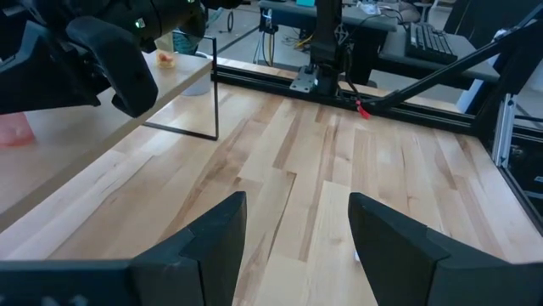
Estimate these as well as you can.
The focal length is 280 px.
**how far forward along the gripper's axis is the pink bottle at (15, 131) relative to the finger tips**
Around 4.1 in.

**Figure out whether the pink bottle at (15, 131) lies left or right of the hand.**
Left.

